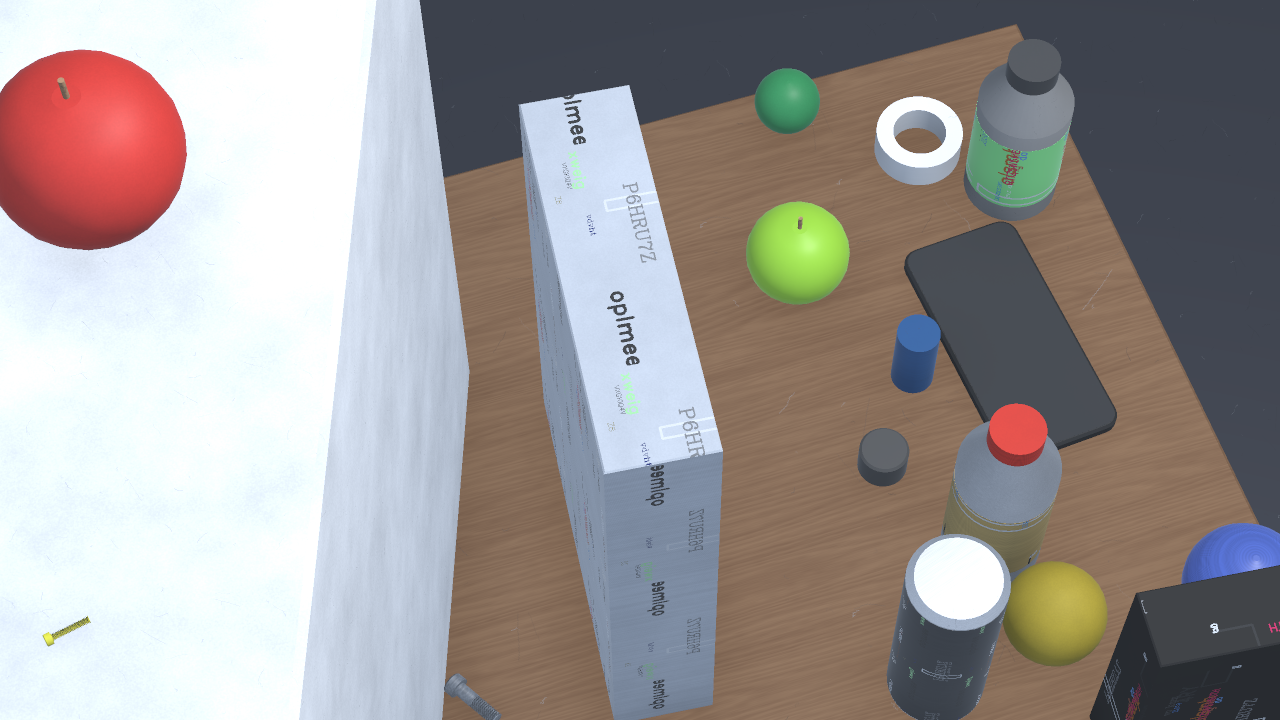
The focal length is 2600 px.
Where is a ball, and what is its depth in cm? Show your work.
Pixel: (1055, 614)
Edge pixels: (1045, 665), (1067, 563)
Size in pixels = √((1067 − 1045)² + (665 − 563)²) = 104 px
True size ≈ 5.6 cm
Depth = focal length × true size ÷ size in pixels = 2600 × 5.6 ÷ 104 = 140.0 cm
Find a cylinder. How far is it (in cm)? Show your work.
Pixel: (883, 457)
Edge pixels: (879, 485), (887, 428)
Size in pixels = √((887 − 879)² + (485 − 428)²) = 58 px
True size ≈ 3.3 cm
Depth = focal length × true size ÷ size in pixels = 2600 × 3.3 ÷ 58 = 147.9 cm
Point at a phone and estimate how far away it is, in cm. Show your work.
Pixel: (1009, 332)
Edge pixels: (956, 370), (1062, 312)
Size in pixels = √((1062 − 956)² + (370 − 312)²) = 121 px
True size ≈ 7.4 cm
Depth = focal length × true size ÷ size in pixels = 2600 × 7.4 ÷ 121 = 159.0 cm
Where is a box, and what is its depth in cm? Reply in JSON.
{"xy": [624, 401], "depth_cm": 116.6}
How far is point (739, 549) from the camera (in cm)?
145.9
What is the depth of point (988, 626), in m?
1.299
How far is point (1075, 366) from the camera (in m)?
1.506
